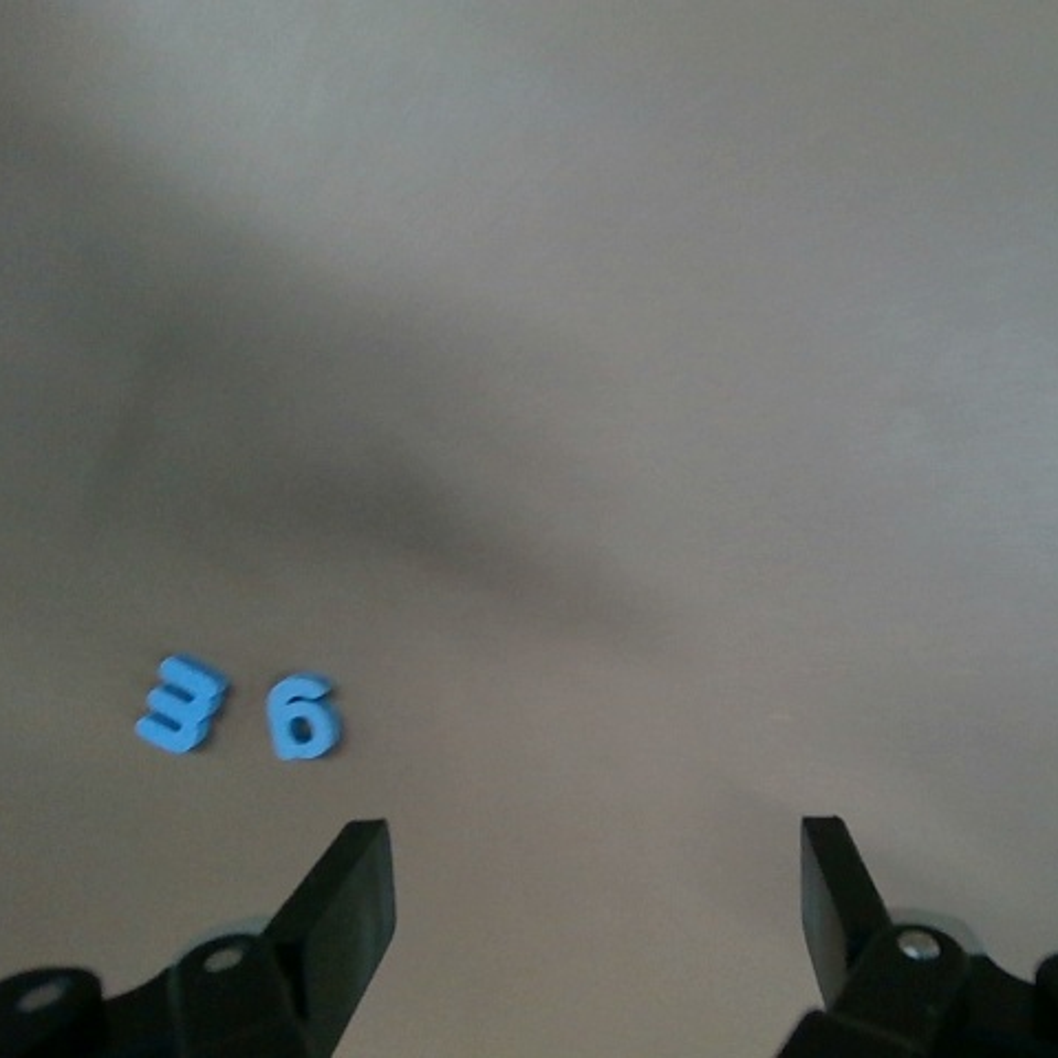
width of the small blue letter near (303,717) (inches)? around 1.0in
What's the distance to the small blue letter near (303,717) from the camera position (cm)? around 33.2cm
